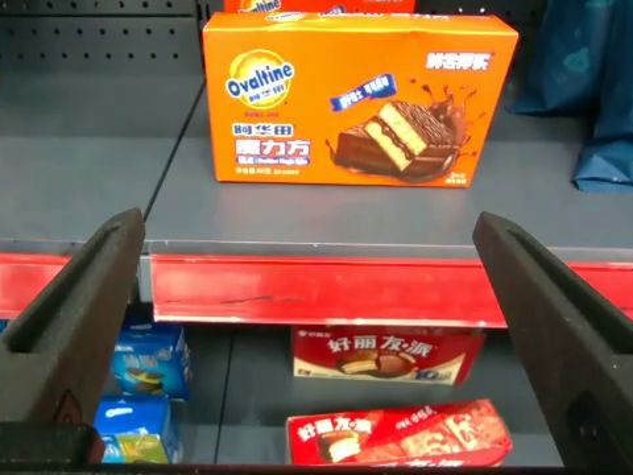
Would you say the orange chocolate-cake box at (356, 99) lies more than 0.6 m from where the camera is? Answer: No.
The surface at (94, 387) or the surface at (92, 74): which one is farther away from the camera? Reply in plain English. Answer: The surface at (92, 74) is farther.
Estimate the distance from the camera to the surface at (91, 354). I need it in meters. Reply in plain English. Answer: It's about 0.083 m away.
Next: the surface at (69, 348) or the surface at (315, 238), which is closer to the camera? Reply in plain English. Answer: It looks like the surface at (69, 348) is nearer.
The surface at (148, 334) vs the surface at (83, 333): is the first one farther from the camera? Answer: Yes.
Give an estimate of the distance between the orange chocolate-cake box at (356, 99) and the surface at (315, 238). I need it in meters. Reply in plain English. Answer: ~0.092 m
